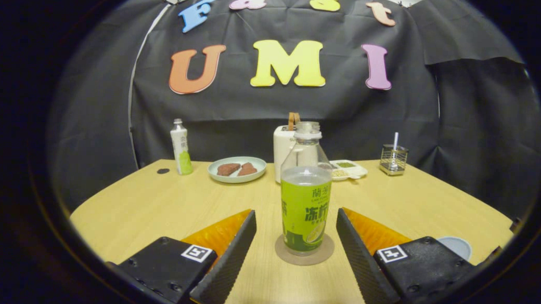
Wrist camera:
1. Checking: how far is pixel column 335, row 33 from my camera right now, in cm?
About 56.9 centimetres.
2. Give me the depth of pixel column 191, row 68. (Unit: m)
About 0.647 metres.
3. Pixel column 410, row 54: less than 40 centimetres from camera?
No.
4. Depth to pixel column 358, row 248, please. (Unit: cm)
About 7.8 centimetres.
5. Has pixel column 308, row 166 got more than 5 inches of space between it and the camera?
Yes.
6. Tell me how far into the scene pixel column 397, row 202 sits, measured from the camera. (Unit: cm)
About 29.1 centimetres.
